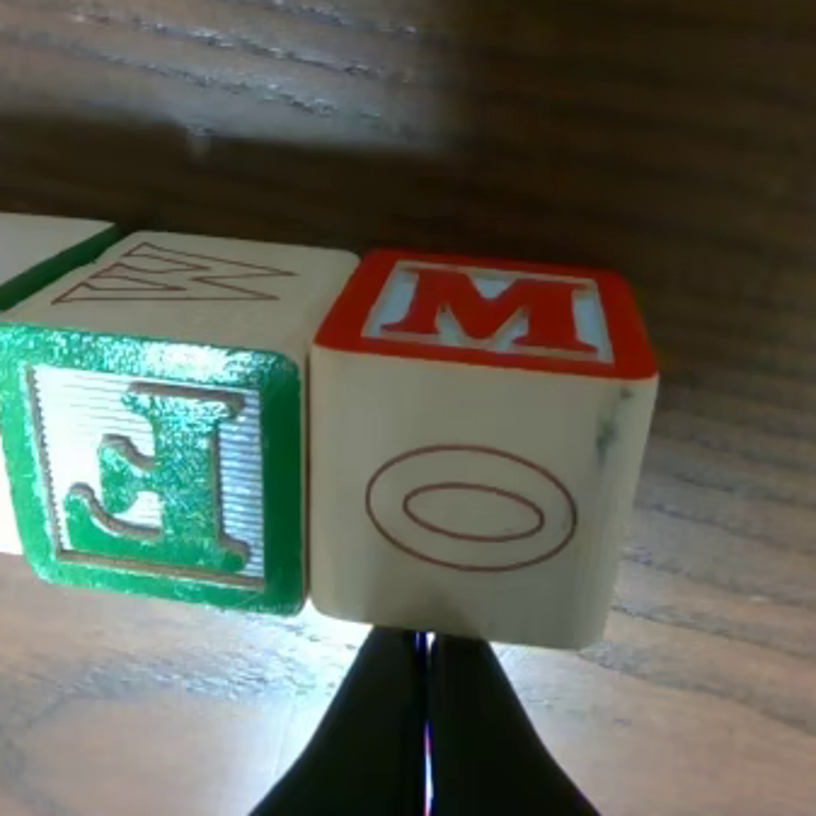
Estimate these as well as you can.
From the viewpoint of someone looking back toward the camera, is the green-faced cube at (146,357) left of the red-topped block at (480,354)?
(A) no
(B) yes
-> A
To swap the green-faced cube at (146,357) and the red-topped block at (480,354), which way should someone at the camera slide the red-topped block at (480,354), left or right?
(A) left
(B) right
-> A
